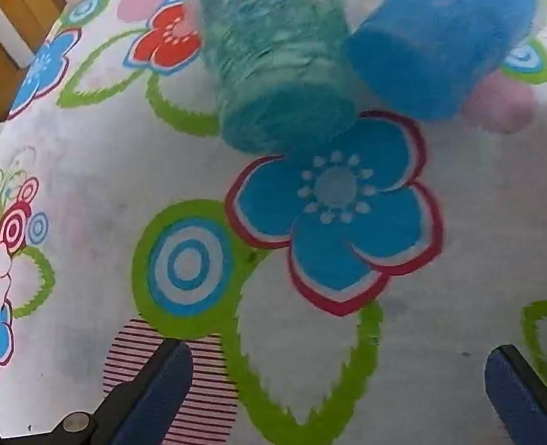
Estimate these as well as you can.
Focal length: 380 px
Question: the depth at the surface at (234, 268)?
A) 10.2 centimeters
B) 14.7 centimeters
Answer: B) 14.7 centimeters

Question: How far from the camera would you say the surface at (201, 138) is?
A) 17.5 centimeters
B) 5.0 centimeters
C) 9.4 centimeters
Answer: A) 17.5 centimeters

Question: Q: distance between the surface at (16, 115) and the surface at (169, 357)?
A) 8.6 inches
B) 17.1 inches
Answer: A) 8.6 inches

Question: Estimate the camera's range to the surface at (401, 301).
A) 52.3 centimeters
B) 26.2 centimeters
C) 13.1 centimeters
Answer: C) 13.1 centimeters

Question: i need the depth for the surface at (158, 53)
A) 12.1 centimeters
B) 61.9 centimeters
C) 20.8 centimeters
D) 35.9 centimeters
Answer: C) 20.8 centimeters

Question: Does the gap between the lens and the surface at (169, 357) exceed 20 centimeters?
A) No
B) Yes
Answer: A) No

